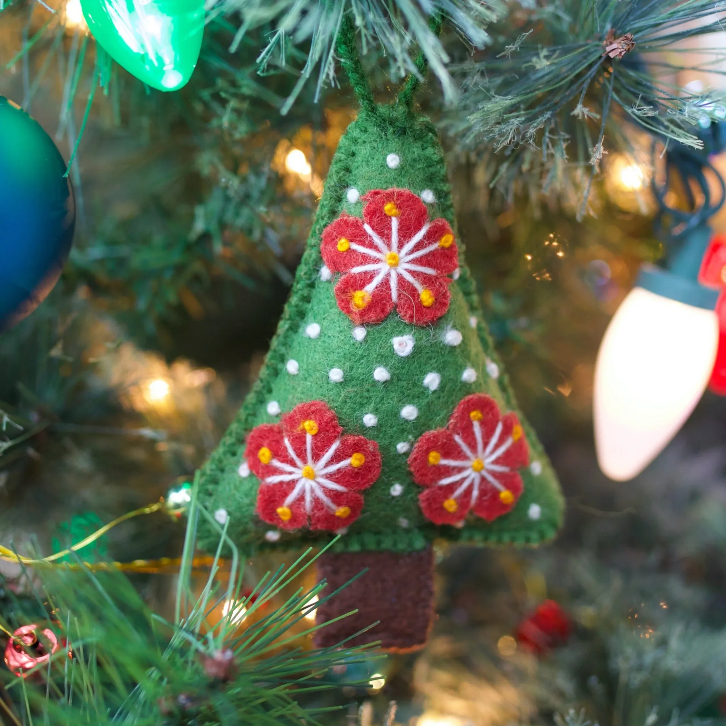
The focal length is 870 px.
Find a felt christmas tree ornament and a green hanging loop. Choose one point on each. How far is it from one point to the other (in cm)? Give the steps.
Felt christmas tree ornament: pixel (382, 396), depth ≈ 19.8 cm
Green hanging loop: pixel (354, 65), depth ≈ 19.0 cm
Gap in the image plane ≈ 7.3 cm
Depth gap = 19.8 - 19.0 = 0.8 cm
Straight-line distance = √(gap in the image plane² + depth gap²) = √(7.3² + 0.8²) = 7.3 cm
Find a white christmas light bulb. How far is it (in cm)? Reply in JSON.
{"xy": [649, 377], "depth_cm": 22.7}
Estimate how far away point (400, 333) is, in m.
0.196
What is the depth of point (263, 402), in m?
0.210
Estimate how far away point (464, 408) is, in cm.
20.4
